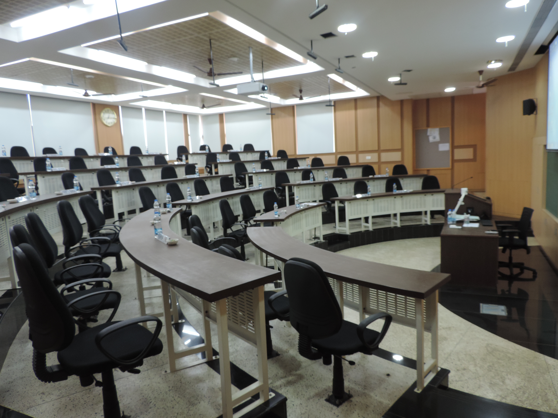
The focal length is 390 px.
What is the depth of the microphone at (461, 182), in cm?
759.8
